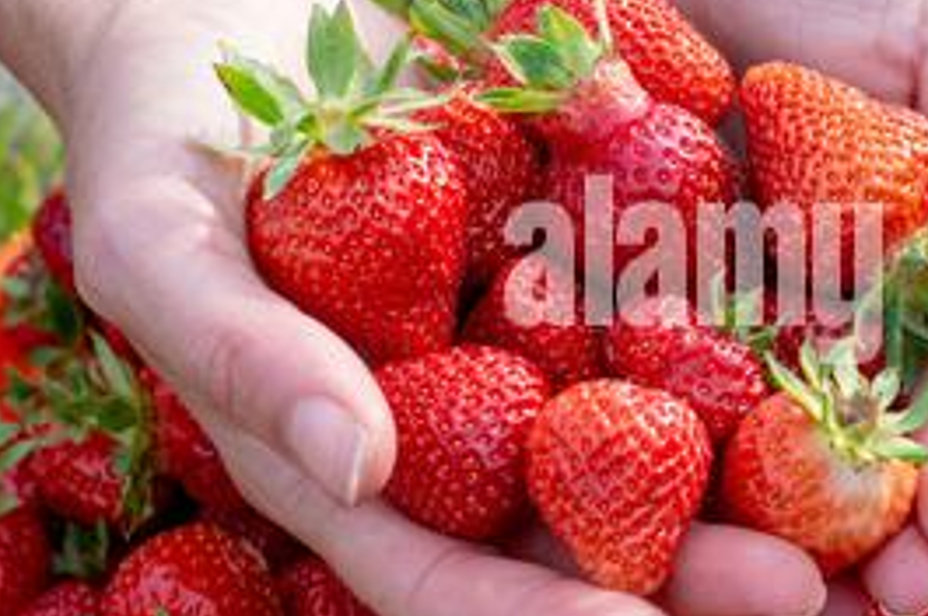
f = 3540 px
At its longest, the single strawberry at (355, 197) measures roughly 0.051 meters.
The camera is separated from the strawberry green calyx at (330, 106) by 0.503 meters.
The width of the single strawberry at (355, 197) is 0.031 meters.
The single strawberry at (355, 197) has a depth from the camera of 0.499 meters.
